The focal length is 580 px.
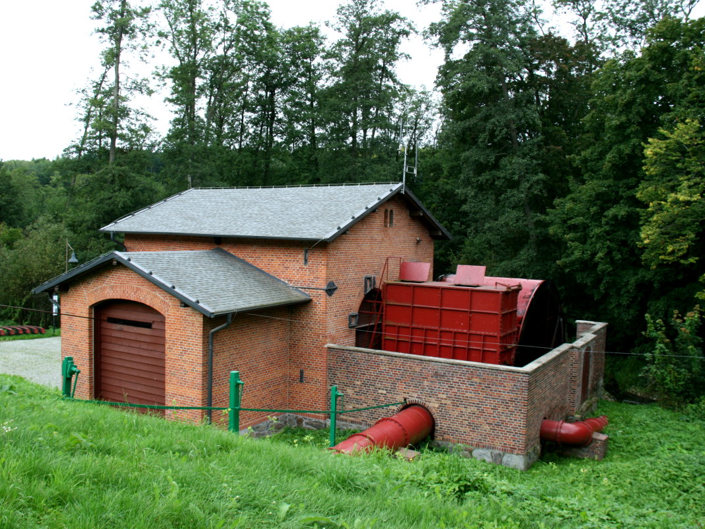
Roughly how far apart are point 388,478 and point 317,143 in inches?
1239

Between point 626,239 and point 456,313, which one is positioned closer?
point 456,313

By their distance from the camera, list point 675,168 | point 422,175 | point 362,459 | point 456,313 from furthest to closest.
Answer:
point 422,175 → point 675,168 → point 456,313 → point 362,459

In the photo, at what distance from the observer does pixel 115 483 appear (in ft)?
16.1

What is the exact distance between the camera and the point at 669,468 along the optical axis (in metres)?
12.2

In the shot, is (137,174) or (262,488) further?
(137,174)

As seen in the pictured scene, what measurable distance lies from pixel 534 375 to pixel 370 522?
28.5 ft

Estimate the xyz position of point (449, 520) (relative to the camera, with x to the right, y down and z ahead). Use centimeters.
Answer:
(97, 255, 578)

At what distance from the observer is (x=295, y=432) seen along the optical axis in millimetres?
14384

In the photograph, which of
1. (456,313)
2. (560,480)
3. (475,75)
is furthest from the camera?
(475,75)

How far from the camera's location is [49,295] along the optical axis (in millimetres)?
14684

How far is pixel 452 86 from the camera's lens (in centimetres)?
2696

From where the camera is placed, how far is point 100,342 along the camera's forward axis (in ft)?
47.3

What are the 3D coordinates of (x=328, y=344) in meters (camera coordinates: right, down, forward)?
(-0.62, 2.03, 14.69)

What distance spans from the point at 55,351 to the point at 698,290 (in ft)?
78.4

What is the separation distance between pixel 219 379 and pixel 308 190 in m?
7.60

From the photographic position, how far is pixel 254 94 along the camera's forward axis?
37.1m

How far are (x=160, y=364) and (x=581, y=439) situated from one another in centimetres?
991

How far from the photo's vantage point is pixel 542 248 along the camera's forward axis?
88.1ft

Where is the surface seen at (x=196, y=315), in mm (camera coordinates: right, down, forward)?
(-3357, 1102, 12360)

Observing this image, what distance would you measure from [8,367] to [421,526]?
17.6 meters

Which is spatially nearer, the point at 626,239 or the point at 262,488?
the point at 262,488

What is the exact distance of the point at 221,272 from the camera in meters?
14.2
